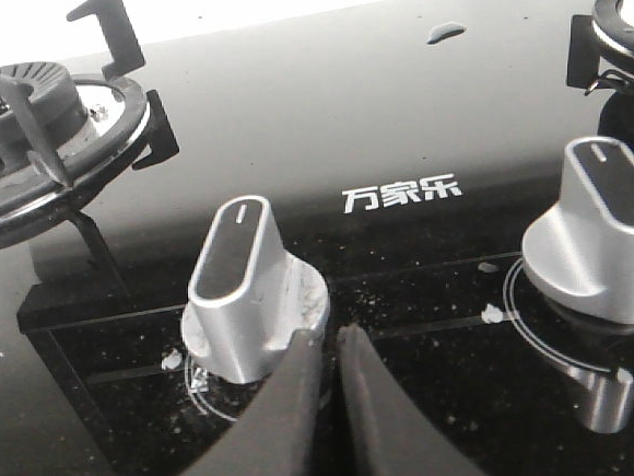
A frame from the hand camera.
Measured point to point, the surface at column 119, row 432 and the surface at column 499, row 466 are 10 cm apart.
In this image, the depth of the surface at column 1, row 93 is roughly 24 cm.
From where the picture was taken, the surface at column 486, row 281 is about 17 cm away.
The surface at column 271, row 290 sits 15 cm from the camera.
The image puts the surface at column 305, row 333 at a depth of 11 cm.
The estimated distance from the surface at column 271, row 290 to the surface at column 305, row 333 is 4 cm.
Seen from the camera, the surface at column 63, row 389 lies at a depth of 17 cm.
